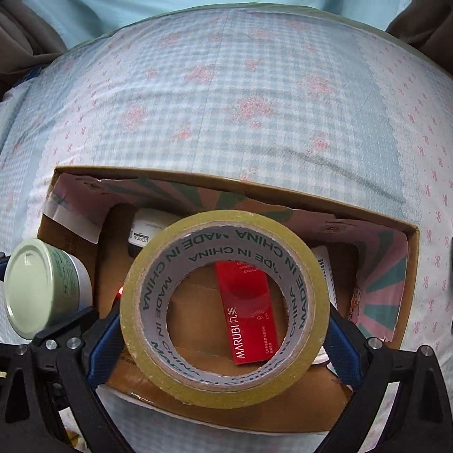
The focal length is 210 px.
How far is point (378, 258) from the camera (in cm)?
15.0
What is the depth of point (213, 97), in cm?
23.6
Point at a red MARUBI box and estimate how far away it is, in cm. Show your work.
Location: (247, 313)
Edges: (224, 314), (271, 306)
Size in the image = sqrt((271 - 224)^2 + (314 - 306)^2) = 48 px
Real size ≈ 4.0 cm
Distance from the camera = focal length * real size / size in the image = 210 * 4.0 / 48 = 17.5 cm
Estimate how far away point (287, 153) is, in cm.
21.5
